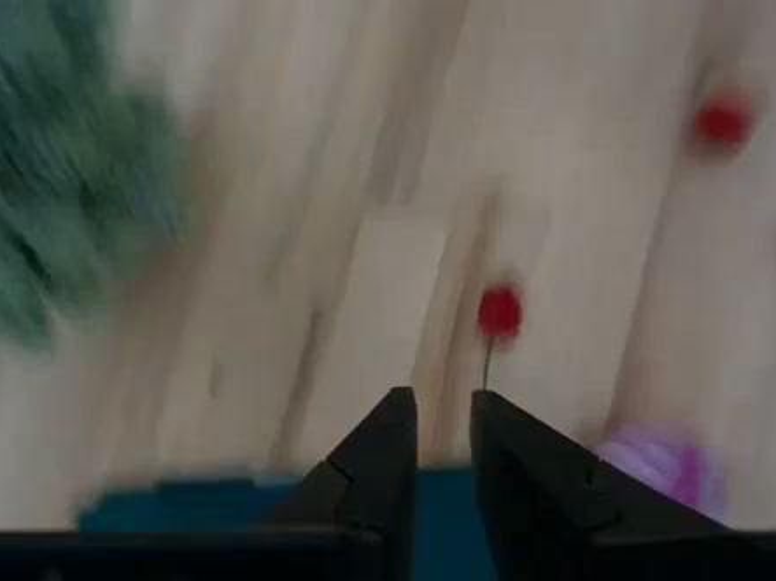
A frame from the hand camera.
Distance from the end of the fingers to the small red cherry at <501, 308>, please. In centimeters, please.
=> Distance is 16.5 centimeters.
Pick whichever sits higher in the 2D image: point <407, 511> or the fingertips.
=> In the 2D image, the fingertips appear higher than point <407, 511>.
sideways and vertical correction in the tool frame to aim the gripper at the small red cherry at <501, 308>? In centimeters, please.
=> The gripper should go 4.1 centimeters to the right and 3.1 centimeters down.
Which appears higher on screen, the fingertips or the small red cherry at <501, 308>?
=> The small red cherry at <501, 308> is higher in the picture.
